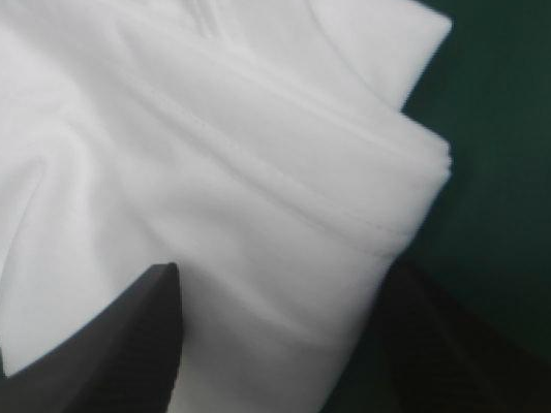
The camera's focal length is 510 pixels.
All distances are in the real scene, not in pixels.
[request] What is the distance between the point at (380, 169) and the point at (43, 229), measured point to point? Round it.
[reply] 10 centimeters
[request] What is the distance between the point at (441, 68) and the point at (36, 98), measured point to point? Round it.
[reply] 12 centimeters
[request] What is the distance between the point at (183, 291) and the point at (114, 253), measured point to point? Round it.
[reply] 2 centimeters
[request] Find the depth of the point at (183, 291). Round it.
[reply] 14 centimeters
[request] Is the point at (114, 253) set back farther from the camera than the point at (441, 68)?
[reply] yes
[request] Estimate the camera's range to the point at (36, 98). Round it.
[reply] 15 centimeters
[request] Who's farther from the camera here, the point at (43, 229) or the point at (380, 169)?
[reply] the point at (43, 229)
